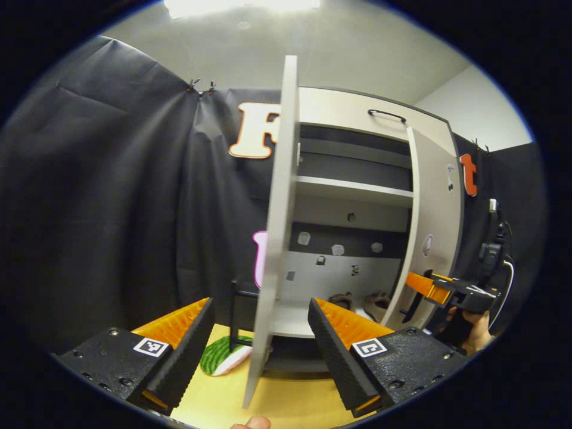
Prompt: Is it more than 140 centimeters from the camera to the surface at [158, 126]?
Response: No.

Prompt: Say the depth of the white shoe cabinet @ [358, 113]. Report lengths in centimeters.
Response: 42.9 centimeters.

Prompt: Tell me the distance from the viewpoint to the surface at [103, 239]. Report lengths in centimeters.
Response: 41.6 centimeters.

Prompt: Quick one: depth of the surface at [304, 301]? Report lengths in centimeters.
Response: 67.0 centimeters.

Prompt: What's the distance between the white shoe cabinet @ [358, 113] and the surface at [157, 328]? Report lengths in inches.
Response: 23.5 inches.

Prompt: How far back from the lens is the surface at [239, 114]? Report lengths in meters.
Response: 0.754 meters.

